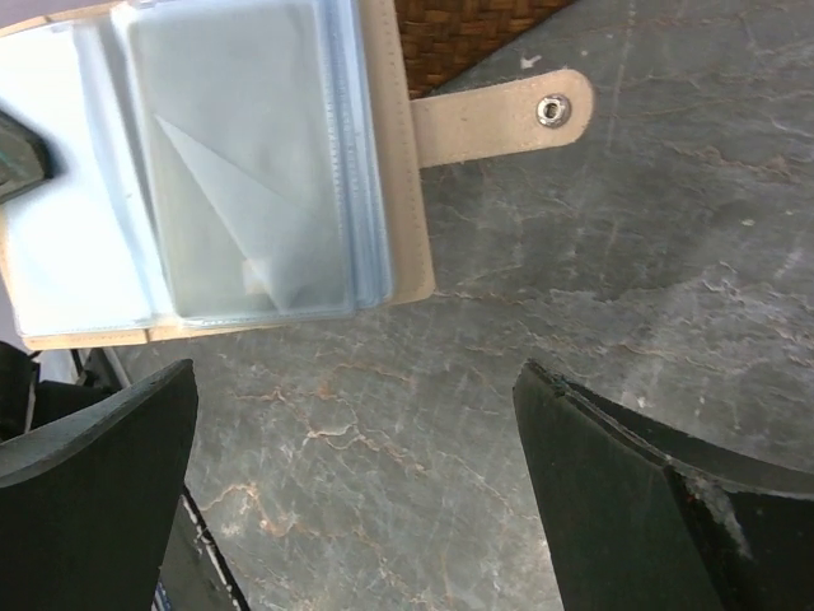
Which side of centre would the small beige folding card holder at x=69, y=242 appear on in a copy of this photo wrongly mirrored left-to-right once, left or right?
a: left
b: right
b
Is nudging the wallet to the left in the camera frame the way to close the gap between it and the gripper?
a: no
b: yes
a
